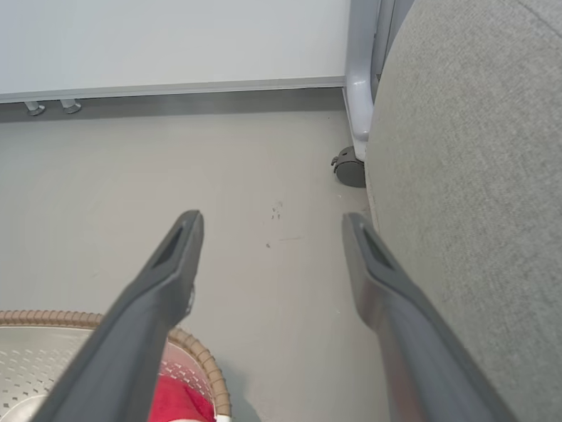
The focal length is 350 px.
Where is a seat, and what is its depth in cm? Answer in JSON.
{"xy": [552, 151], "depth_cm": 13.0}
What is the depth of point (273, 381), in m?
0.367
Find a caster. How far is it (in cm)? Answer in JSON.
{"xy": [352, 168], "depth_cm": 52.2}
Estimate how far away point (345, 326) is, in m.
0.397
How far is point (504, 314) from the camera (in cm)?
13.3
